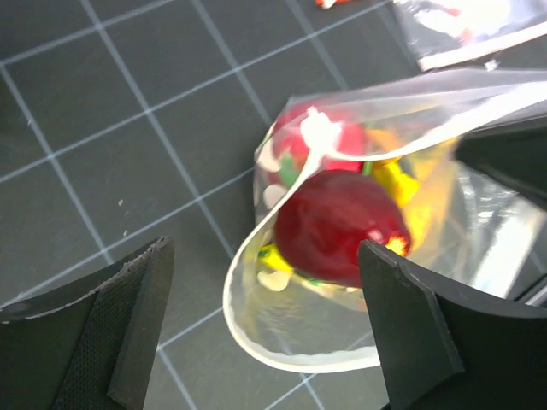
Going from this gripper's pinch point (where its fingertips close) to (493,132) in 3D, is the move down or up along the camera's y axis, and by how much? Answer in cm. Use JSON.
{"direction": "up", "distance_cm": 4.8}

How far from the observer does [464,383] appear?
72 mm

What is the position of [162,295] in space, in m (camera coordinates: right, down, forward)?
(-0.044, 0.035, 0.131)

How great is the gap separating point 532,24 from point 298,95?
35.8 centimetres

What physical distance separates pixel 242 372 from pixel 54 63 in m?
0.368

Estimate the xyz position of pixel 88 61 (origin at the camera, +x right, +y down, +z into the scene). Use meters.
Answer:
(-0.195, -0.152, 0.348)

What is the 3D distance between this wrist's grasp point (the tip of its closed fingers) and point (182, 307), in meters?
0.216

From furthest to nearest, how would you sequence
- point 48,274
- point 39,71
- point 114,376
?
point 39,71 > point 48,274 > point 114,376

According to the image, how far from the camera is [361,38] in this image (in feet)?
1.348

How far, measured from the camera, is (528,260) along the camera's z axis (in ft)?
1.344

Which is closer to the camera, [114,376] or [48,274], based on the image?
[114,376]

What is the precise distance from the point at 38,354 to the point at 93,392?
2.7 centimetres

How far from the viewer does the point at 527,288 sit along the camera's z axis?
40.3 cm

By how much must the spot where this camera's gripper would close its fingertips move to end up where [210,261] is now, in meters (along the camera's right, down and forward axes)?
(-0.061, 0.038, 0.191)

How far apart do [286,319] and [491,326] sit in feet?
0.975

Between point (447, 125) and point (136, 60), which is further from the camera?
point (136, 60)

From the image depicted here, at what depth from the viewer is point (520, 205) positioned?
145mm

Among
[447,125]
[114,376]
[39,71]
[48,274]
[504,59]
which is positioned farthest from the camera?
[504,59]

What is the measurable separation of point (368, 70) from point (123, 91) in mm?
283

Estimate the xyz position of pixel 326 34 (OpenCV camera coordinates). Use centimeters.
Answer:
(6.2, -20.8, 40.3)

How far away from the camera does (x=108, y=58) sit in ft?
1.155

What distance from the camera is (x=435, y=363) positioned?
8.2cm

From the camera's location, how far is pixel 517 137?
128mm

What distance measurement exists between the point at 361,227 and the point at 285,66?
0.274 meters

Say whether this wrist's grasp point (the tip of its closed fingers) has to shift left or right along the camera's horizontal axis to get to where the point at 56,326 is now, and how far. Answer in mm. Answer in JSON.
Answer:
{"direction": "left", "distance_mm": 40}

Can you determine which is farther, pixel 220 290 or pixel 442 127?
pixel 220 290

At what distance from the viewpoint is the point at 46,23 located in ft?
1.135
